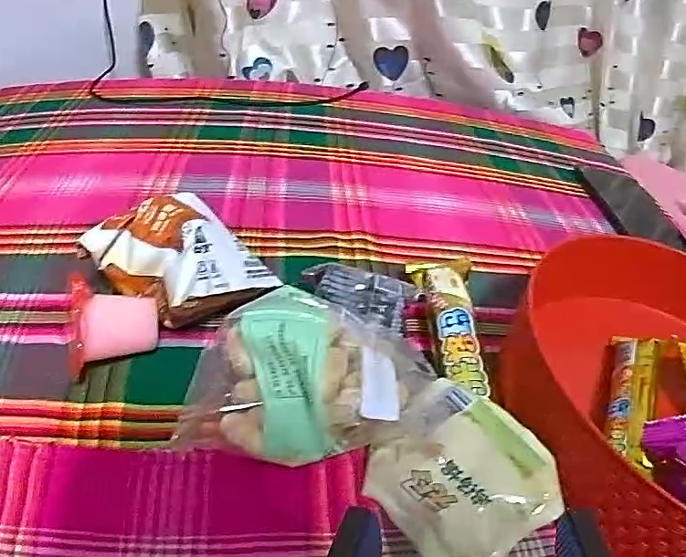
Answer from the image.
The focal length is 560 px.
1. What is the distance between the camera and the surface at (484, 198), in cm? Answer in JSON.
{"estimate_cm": 44.0}
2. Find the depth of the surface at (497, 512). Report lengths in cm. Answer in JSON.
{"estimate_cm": 18.3}
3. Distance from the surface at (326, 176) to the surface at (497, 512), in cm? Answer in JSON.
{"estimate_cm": 30.0}
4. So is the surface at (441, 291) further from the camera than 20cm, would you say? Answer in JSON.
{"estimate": true}
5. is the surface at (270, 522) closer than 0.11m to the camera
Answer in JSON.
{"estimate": false}
